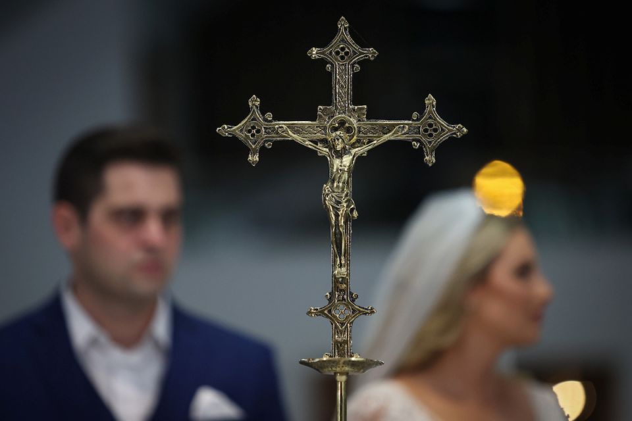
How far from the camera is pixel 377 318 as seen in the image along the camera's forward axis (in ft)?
25.4

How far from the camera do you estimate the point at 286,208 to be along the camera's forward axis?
348 inches

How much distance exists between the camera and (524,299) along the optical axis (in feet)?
25.1

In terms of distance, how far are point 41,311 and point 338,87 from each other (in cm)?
321

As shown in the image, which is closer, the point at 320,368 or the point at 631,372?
the point at 320,368

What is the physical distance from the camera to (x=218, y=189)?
28.4 feet

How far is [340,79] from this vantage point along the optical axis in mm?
4809

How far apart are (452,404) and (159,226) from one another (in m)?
1.27

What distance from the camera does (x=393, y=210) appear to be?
880 cm

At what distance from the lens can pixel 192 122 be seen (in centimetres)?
880

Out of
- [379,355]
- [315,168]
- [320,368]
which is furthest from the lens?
[315,168]

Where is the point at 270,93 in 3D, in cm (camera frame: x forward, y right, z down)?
(836, -18, -45)

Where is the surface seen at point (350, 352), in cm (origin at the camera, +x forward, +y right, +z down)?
(445, 7, 29)

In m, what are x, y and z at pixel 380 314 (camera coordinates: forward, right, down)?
(7.73, 0.23, 0.37)

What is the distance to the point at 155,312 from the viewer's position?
7949mm

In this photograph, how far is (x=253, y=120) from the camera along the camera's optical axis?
4.82 m

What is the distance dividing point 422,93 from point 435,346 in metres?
1.39

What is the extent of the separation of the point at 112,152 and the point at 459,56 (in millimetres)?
1690

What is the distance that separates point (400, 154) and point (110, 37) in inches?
50.5

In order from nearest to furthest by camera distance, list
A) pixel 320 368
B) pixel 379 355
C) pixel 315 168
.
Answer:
pixel 320 368 → pixel 379 355 → pixel 315 168

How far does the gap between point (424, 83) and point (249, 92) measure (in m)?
0.72

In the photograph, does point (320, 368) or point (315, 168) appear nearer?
point (320, 368)
